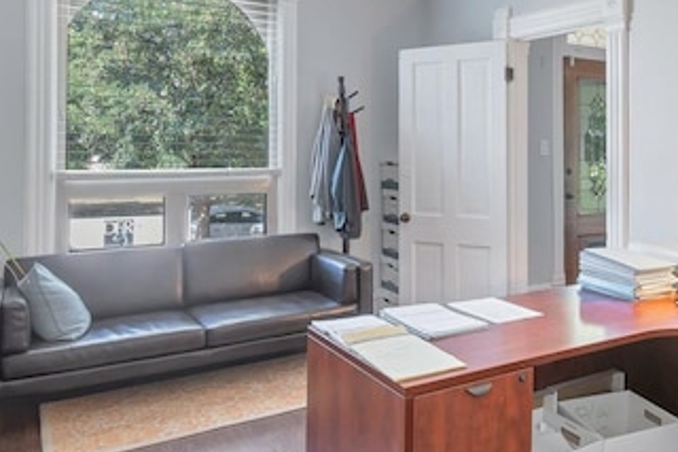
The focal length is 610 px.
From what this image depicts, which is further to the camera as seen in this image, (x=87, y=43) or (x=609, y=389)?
(x=87, y=43)

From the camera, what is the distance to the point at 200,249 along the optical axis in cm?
390

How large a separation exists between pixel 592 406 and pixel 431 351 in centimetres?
123

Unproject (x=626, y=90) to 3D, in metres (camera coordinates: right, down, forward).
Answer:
(1.49, -0.70, 2.93)

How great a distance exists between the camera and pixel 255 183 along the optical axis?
167 inches

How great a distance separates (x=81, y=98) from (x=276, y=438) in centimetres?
225

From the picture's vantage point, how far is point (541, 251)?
5078mm

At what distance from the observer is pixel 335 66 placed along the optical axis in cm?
436

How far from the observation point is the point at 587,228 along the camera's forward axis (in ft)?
17.5

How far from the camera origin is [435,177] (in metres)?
4.11

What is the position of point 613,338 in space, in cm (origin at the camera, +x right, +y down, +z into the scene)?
(86, 35, 186)

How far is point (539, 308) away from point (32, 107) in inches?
117

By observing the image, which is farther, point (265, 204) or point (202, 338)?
point (265, 204)

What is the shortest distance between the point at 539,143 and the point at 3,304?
12.6 ft

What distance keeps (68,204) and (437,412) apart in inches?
117

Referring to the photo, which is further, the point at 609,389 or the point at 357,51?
the point at 357,51

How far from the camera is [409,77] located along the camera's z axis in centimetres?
421

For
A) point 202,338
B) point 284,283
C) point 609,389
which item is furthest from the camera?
point 284,283

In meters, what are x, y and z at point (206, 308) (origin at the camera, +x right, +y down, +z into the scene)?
(-0.72, 0.45, 3.73)

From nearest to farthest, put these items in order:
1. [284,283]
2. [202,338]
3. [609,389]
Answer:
1. [609,389]
2. [202,338]
3. [284,283]

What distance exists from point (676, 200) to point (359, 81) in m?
2.44

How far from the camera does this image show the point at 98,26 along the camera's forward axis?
12.4 feet

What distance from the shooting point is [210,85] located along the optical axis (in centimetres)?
407
